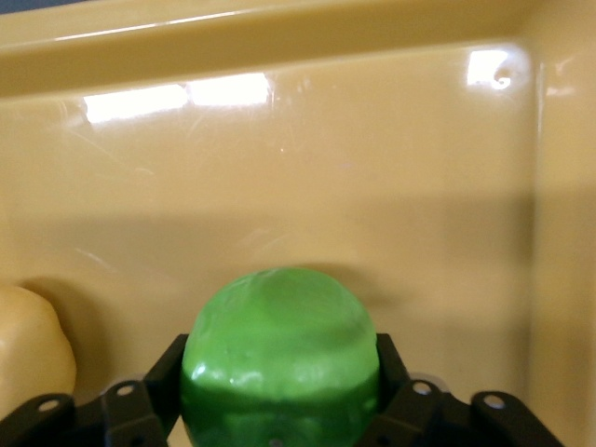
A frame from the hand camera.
pixel of the apple	(279, 355)
range to the tray @ (326, 186)	16.3 centimetres
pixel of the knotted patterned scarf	not in view
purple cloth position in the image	purple cloth not visible
camera range to the potato	15.9 centimetres
